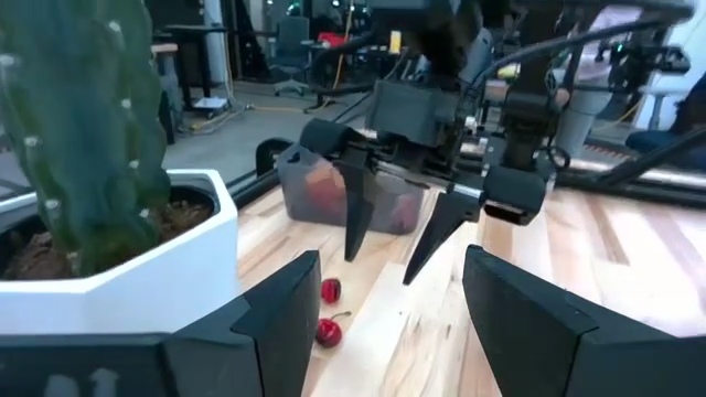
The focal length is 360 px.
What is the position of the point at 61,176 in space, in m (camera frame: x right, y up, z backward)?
(-0.126, 0.011, -0.151)

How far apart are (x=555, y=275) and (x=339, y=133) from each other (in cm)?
29.4

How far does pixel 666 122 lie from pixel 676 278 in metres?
2.89

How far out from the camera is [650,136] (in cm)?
221.5

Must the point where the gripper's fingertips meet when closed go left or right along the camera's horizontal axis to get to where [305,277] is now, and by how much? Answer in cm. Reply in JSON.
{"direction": "left", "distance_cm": 2.2}

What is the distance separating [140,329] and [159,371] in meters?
0.15

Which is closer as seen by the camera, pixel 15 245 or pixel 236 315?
pixel 236 315

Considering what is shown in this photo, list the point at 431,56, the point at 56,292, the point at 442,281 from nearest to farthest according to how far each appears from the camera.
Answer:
the point at 56,292, the point at 431,56, the point at 442,281

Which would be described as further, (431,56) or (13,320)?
(431,56)

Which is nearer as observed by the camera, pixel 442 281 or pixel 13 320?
pixel 13 320

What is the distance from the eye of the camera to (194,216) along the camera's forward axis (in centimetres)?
22.2

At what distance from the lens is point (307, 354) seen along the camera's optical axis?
3.53 inches

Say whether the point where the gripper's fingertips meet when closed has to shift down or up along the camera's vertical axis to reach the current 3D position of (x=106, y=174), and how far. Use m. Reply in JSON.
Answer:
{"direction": "up", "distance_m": 0.031}

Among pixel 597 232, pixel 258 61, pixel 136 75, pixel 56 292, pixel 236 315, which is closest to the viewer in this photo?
pixel 236 315

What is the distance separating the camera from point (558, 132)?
622mm

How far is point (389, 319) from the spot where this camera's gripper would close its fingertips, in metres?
0.23

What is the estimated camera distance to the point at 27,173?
14.8 centimetres

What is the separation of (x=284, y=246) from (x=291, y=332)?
14.09 inches

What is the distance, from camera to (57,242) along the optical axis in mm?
164

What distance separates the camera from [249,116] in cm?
415.2

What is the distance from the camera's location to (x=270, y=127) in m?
3.78

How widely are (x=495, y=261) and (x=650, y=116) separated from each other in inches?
135.36

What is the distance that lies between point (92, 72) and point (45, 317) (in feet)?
0.33

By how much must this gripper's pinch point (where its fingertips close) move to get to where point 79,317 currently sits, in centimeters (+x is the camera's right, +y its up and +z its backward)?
(-11.9, -2.6, -3.0)

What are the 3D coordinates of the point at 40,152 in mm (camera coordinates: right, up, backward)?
(-129, 20, -144)

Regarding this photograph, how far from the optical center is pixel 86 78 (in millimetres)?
144

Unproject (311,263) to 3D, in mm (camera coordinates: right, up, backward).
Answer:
(-12, -16, -94)
